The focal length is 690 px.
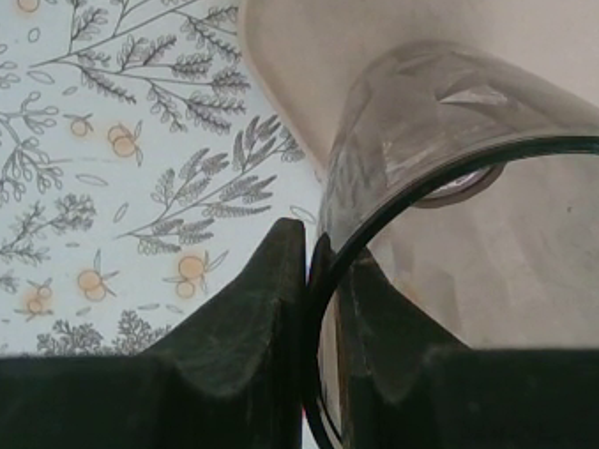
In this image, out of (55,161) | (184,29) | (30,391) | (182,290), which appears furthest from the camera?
(55,161)

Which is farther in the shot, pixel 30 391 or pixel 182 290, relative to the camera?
pixel 182 290

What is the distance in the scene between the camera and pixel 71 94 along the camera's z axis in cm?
28.5

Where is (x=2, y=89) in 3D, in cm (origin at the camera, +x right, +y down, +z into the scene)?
(-12.4, -5.7, 28.7)

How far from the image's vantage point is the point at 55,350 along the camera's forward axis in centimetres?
33.0

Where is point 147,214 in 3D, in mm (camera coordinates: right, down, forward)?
(-65, -5, 301)

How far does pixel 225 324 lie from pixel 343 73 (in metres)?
0.19

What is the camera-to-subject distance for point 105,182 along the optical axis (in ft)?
0.98

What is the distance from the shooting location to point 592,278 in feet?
0.54

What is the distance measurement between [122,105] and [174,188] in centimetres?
4.1

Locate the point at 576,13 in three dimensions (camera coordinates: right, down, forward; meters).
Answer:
(0.104, -0.079, 0.249)

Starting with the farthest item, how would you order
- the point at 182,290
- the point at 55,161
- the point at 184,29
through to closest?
the point at 55,161 → the point at 184,29 → the point at 182,290

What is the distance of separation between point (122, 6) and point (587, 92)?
0.608 feet

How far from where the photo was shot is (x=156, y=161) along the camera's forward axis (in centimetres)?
29.2

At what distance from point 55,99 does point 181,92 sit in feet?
0.18

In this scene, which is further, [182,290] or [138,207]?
[138,207]

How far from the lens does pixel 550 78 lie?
10.21 inches

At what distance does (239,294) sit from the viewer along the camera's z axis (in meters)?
0.10

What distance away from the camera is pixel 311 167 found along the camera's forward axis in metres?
0.29

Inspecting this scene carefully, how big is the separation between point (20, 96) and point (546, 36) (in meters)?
0.21

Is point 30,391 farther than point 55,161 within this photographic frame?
No

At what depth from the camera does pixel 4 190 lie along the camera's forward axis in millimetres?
304

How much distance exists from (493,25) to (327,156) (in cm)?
8.2
